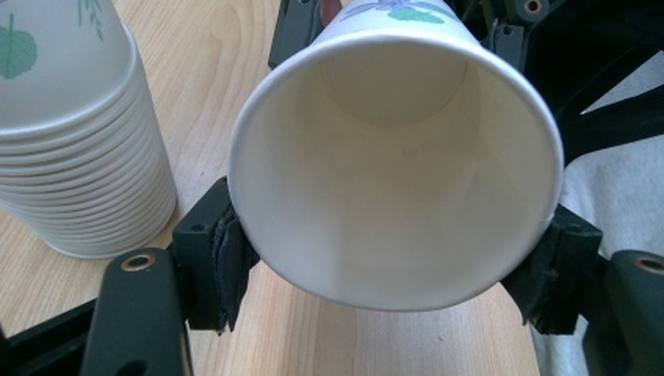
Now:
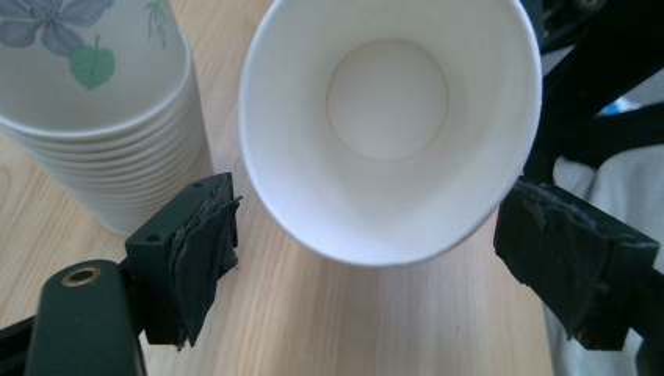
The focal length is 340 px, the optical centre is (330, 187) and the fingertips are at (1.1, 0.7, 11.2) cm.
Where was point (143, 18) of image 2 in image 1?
[70, 2]
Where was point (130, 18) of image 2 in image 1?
[54, 0]
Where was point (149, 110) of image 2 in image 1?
[87, 106]
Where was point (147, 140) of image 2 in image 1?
[88, 140]
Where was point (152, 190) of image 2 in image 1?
[101, 200]
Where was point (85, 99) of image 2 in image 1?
[3, 90]
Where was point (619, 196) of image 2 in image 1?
[586, 200]
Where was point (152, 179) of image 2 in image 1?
[99, 187]
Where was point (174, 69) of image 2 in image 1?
[116, 64]
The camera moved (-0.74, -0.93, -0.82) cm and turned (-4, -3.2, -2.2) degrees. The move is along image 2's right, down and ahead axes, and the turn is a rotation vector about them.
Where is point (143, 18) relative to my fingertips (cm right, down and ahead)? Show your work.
Same point in image 1: (70, 2)
Lens distortion: small
With the camera's turn undone = (70, 2) rotated by (4, 3.2, 2.2) degrees = (97, -31)
Shift in y = -31 - 18 = -49 px
Pixels from centre = -31 - 187 = -218 px
Depth = (focal length · move down - pixels from centre · move ahead) / shift = (340 · (-0.93) - (-218) · (-0.82)) / (-49) = (-316.2 - 178.76) / (-49) = -494.96 / (-49) = 10.1 cm
Right of the camera = (x - centre x) · depth / focal length = (143 - 330) · 10.1 / 340 = -5.6 cm
Down from the camera = (y - centre y) · depth / focal length = (18 - 187) · 10.1 / 340 = -5.0 cm
From the fingertips = (right, down, depth) - fingertips = (-5.6, -5.0, 10.1) - (1.1, 0.7, 11.2) = (-6.7, -5.7, -1.1) cm
If I closed now, would that point be between the fingertips? no
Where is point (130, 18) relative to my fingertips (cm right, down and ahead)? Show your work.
Same point in image 1: (54, 0)
Lens distortion: small
With the camera's turn undone = (54, 0) rotated by (4, 3.2, 2.2) degrees = (81, -34)
Shift in y = -34 - 18 = -52 px
Pixels from centre = -34 - 187 = -221 px
Depth = (focal length · move down - pixels from centre · move ahead) / shift = (340 · (-0.93) - (-221) · (-0.82)) / (-52) = (-316.2 - 181.22) / (-52) = -497.42 / (-52) = 9.6 cm
Right of the camera = (x - centre x) · depth / focal length = (130 - 330) · 9.6 / 340 = -5.6 cm
Down from the camera = (y - centre y) · depth / focal length = (18 - 187) · 9.6 / 340 = -4.8 cm
From the fingertips = (right, down, depth) - fingertips = (-5.6, -4.8, 9.6) - (1.1, 0.7, 11.2) = (-6.7, -5.5, -1.6) cm
If I closed now, would that point be between the fingertips? no
